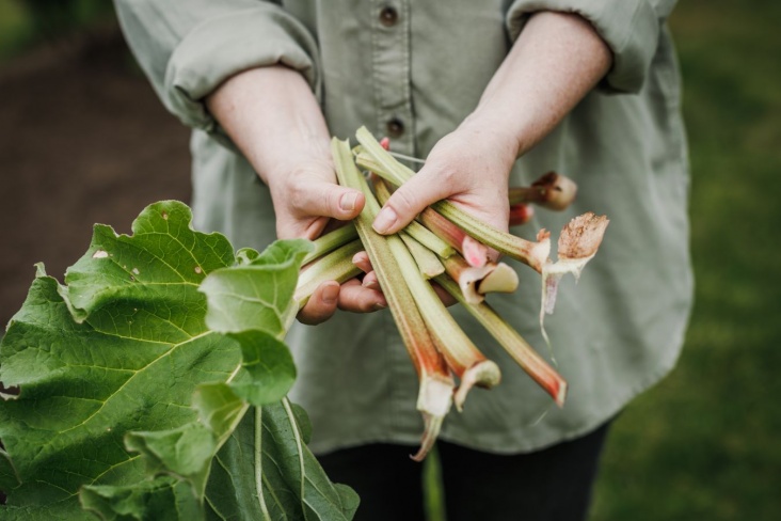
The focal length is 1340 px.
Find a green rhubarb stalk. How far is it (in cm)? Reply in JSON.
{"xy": [401, 312], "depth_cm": 105.9}
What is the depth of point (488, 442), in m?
1.337
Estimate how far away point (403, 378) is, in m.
1.337
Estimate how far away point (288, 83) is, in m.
1.226
